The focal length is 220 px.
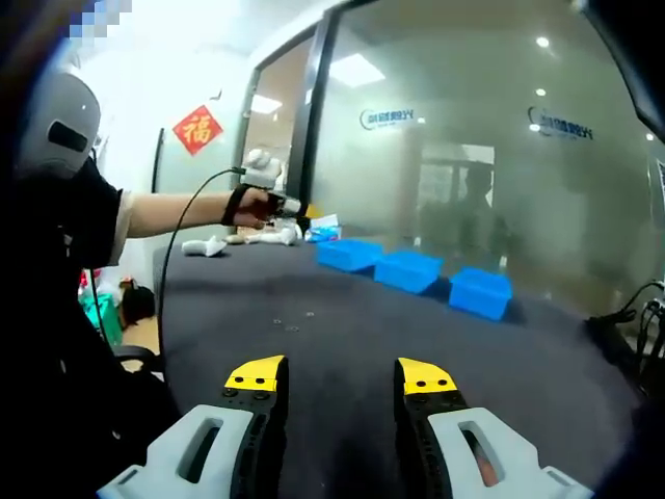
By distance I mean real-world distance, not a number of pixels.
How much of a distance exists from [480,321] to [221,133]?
1972 millimetres

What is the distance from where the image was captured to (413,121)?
2.103 feet

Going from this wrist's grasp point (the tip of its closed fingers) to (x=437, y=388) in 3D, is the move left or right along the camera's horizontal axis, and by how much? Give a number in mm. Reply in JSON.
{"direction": "right", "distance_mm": 29}

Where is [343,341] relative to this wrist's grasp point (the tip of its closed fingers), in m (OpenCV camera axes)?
(-0.010, 0.045, 0.116)

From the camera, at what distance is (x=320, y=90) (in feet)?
2.95

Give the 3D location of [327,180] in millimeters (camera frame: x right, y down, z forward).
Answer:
(-65, -339, 947)

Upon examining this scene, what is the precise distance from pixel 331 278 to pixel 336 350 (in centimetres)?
25.6

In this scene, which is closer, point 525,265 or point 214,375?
point 214,375

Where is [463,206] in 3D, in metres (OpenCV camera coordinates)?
(0.367, -0.150, 0.581)

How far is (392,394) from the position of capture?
0.534 ft

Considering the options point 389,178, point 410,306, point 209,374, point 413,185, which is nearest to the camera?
point 209,374

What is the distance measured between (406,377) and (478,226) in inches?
24.43

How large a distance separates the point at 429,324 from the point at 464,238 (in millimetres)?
411

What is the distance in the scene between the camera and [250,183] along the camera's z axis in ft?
1.19

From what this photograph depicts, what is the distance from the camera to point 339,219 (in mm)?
925

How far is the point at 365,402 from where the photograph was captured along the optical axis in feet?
0.50

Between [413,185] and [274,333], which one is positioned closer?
[274,333]

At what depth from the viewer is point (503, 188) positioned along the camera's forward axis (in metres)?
0.49

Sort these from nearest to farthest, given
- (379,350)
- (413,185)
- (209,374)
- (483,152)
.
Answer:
(209,374), (379,350), (483,152), (413,185)

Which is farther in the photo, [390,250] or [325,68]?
[325,68]

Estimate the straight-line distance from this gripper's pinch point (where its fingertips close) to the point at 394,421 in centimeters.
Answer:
7.9

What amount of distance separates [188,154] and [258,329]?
5.690 feet

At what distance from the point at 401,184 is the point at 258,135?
4.434ft

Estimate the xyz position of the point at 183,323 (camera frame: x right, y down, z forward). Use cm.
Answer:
(-20.0, 8.6, 21.5)

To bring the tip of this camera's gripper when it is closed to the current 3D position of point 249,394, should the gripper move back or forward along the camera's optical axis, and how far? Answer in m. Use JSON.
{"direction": "back", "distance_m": 0.060}

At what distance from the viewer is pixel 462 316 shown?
326 mm

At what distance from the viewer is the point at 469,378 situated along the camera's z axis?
17.6 centimetres
